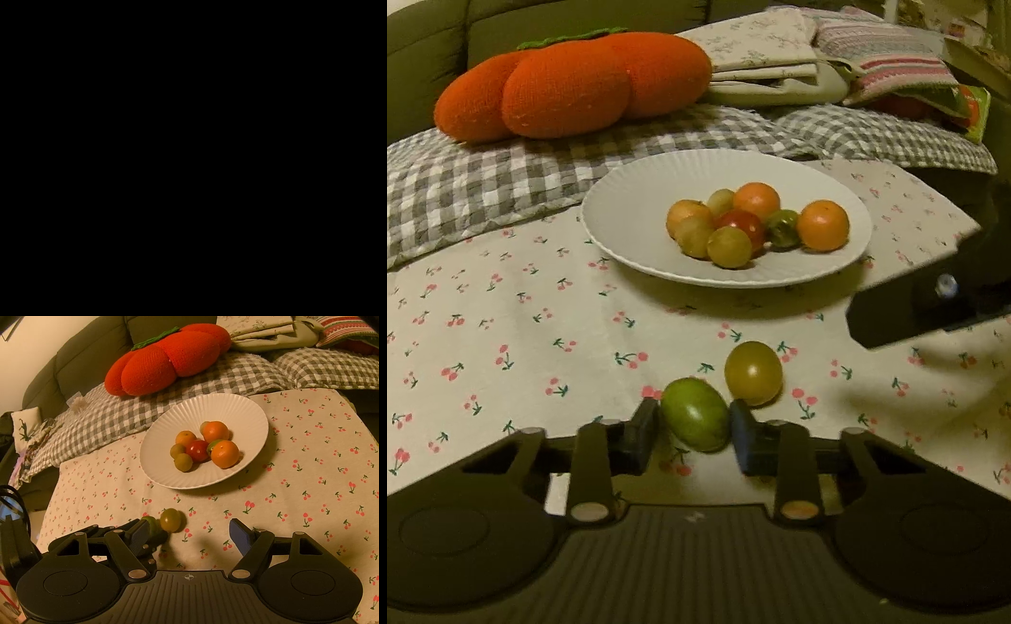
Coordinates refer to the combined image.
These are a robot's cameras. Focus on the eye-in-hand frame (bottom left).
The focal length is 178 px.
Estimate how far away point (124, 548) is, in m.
0.074
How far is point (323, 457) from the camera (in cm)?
20.3
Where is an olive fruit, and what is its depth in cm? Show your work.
Pixel: (170, 520)
Opposite edges: (165, 531), (175, 509)
Apparent span = sqrt((175 - 165)**2 + (531 - 509)**2) = 24 px
Real span ~ 3.2 cm
Depth = focal length * real span / apparent span = 178 * 3.2 / 24 = 23.7 cm
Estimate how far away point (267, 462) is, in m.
0.235
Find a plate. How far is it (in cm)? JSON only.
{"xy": [227, 411], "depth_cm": 29.3}
